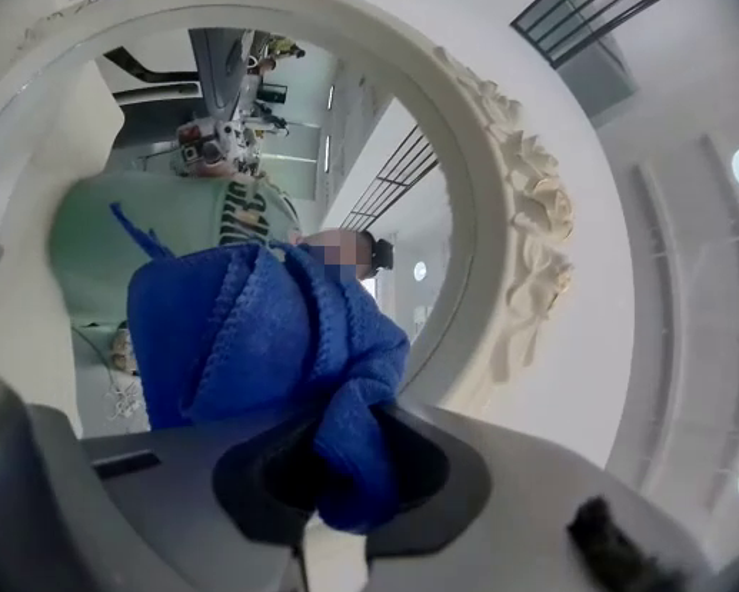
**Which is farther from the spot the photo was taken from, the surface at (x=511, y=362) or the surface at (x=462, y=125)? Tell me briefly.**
The surface at (x=462, y=125) is more distant.

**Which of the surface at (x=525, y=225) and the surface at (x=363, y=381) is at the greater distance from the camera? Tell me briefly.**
The surface at (x=525, y=225) is deeper.

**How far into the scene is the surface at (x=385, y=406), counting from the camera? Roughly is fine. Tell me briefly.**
Looks like 87 mm.

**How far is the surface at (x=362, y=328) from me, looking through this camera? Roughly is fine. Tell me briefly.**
106 mm.

